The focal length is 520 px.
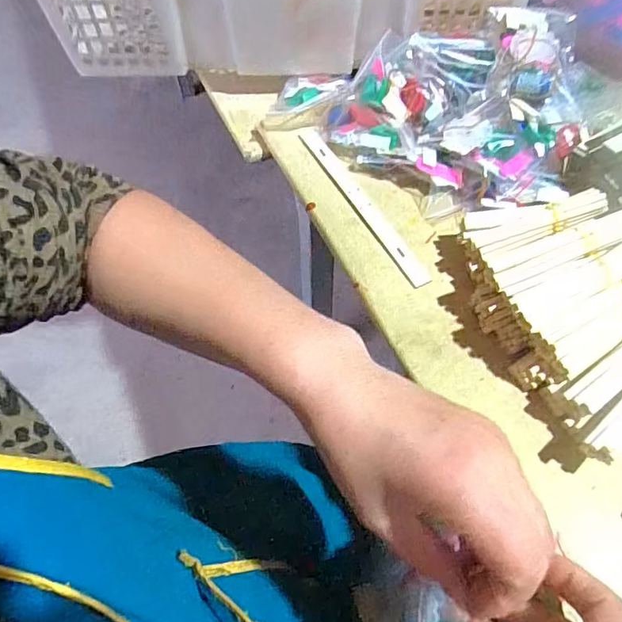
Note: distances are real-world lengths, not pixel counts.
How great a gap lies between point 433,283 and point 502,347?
0.237 feet

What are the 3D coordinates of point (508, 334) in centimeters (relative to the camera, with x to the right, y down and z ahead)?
(13.8, 1.7, 36.0)

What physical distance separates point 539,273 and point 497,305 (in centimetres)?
3.4

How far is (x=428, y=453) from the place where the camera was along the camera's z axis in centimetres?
21.8

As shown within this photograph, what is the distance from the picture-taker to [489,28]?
19.72 inches

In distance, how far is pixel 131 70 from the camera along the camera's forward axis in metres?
0.526

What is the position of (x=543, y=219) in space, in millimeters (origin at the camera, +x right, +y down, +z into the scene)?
(169, -66, 376)

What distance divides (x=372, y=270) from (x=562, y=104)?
0.743ft

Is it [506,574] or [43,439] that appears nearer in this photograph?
[506,574]

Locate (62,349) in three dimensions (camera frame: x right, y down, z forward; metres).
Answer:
(-0.564, 0.087, 1.208)

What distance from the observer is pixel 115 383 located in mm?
1205

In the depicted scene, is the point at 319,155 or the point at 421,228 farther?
the point at 319,155

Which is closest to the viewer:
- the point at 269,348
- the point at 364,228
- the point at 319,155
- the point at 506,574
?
the point at 506,574

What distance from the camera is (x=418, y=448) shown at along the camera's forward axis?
0.722 ft

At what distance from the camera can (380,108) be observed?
48.6cm

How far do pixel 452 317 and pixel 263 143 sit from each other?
253 millimetres

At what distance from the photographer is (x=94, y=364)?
3.971ft

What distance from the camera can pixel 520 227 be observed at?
1.243 ft

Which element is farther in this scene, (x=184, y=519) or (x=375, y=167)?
(x=375, y=167)

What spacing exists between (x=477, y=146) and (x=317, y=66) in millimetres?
194

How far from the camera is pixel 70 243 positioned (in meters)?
0.302

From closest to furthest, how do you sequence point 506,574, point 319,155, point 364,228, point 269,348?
1. point 506,574
2. point 269,348
3. point 364,228
4. point 319,155

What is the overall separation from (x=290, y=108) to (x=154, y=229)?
9.81 inches
